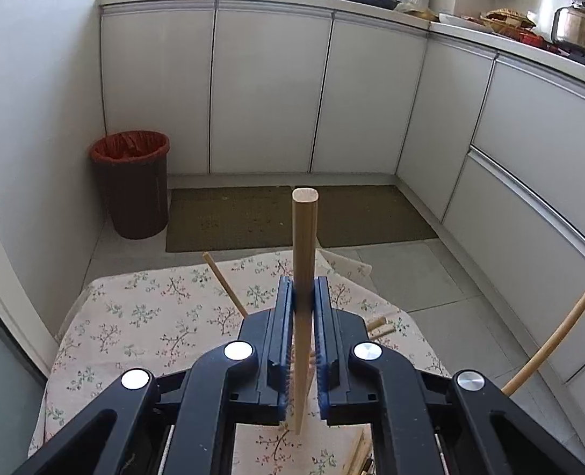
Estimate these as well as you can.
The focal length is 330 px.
The distance between the lens and the floral cloth at (156,328) is 48.8 cm.
The distance from the camera to the pale wooden chopstick at (304,263) is 11.0 cm.
The pale wooden chopstick at (304,263) lies at a distance from the floral cloth at (156,328) of about 46.1 cm.
The distance separating pixel (267,324) and pixel (276,116) is roughly 115.2 cm.
The distance from pixel (160,30) to pixel (127,355) is 96.0 cm.
Pixel (300,8) and pixel (521,108) are 76.6 cm apart.
